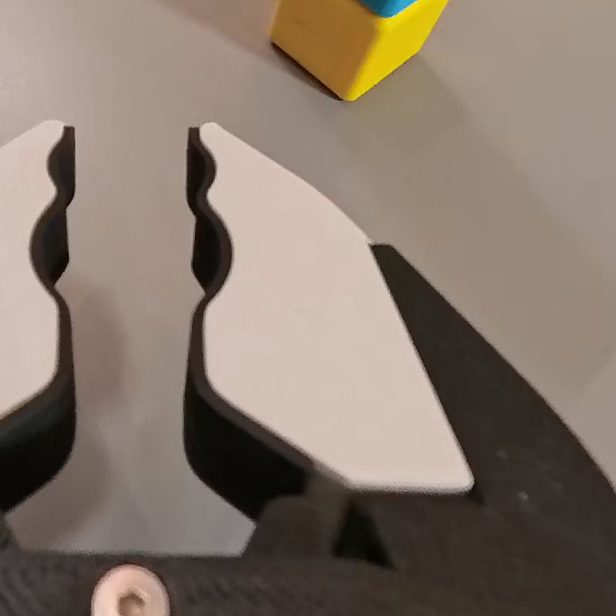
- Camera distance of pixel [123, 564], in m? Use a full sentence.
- From the viewpoint of this photo, pixel [123, 564] is 0.057 m away.
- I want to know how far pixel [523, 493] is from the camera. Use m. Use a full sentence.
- In this image, the depth of pixel [523, 493] is roughly 0.077 m.
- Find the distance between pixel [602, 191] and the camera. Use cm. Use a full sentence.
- The range from the camera to pixel [602, 191] is 24.4 cm.
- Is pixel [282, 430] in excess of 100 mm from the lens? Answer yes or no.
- No.
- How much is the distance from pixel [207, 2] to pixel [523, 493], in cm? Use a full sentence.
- The actual distance between pixel [207, 2] and pixel [523, 493] is close to 21.7 cm.
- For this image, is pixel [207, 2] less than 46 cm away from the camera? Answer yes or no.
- Yes.
